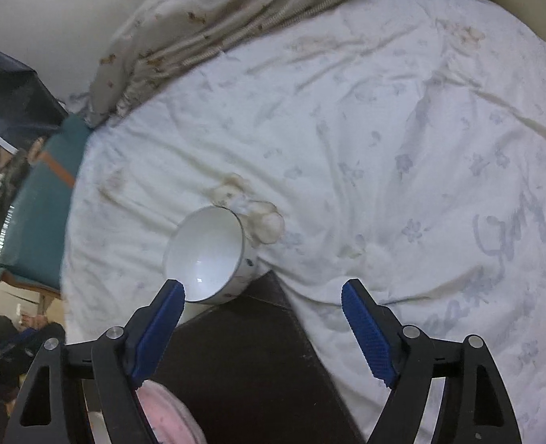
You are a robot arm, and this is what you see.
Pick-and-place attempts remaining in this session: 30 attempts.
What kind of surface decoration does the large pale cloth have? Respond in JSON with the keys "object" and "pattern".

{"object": "large pale cloth", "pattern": "scattered printed motifs"}

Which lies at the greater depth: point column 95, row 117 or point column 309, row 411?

Point column 95, row 117.

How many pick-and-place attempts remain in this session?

There are 30 attempts remaining in this session.

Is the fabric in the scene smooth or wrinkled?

Wrinkled

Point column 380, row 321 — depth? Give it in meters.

0.08 m.

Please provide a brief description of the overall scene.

The photo looks down on a rumpled, light-coloured patterned fabric with a white cylindrical object and a dark, flat, straight-edged item on it. Two black gripper fingers extend into the view from the bottom edge. Other items, including something pink, are partly visible towards the left side.

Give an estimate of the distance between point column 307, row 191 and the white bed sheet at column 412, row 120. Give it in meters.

0.16 m.

